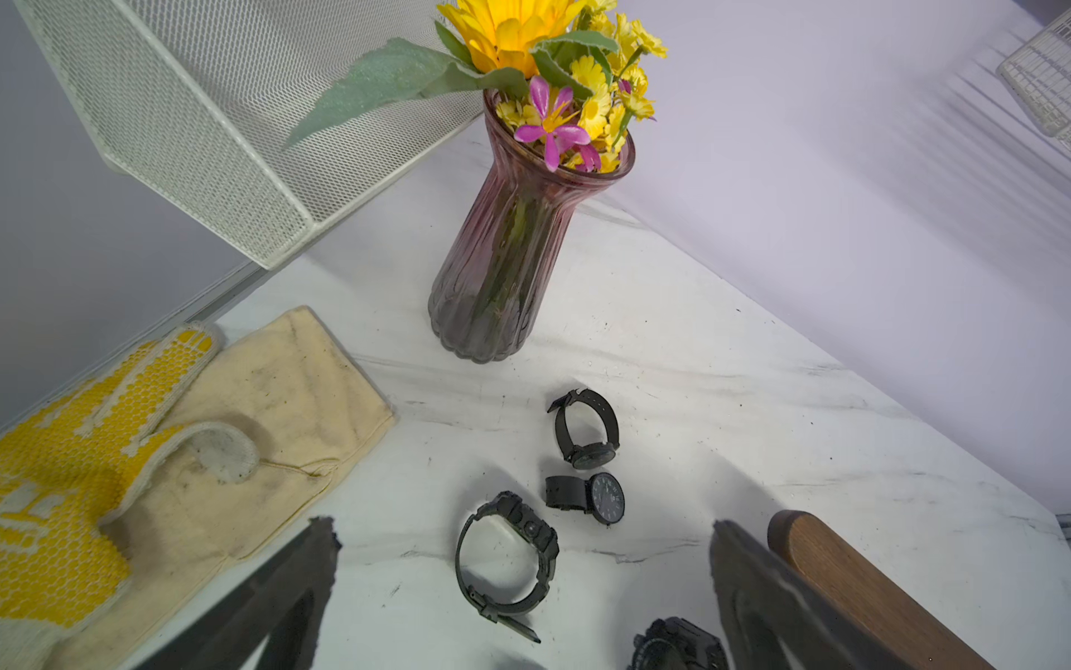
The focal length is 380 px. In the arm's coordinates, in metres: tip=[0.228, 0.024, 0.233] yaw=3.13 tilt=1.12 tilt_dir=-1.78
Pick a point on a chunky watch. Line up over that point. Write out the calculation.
Chunky watch: at (585, 456)
Spot straight below the gripper: (411, 589)
Offset right in the image ≈ 0.131 m
Offset up in the image ≈ 0.092 m
Image right, in the arm's axes = (cos(yaw), sin(yaw)) = (cos(3.13), sin(3.13)) = (-1.000, 0.012)
Image up, in the arm's axes = (-sin(yaw), cos(yaw)) = (-0.012, -1.000)
Move = offset right × image right + offset up × image up = 0.131 × (-1.000, 0.012) + 0.092 × (-0.012, -1.000) = (-0.132, -0.090) m
Goal = tip + move = (0.228, 0.024) + (-0.132, -0.090) = (0.096, -0.066) m
Distance to move = √((-0.132)² + (-0.090)²) = 0.160 m
Lined up already (within 0.02 m)? 0.160 ≥ 0.02, so no
